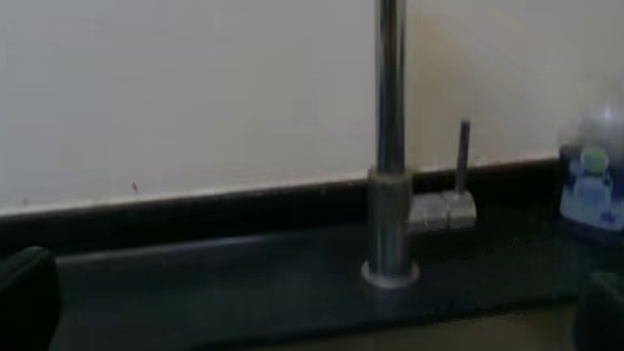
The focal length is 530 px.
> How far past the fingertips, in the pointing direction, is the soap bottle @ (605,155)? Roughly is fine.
32 centimetres.
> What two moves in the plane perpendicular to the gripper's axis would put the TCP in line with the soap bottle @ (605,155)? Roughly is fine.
25 centimetres to the right, 18 centimetres down.
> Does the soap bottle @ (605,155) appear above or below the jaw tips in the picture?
Above.
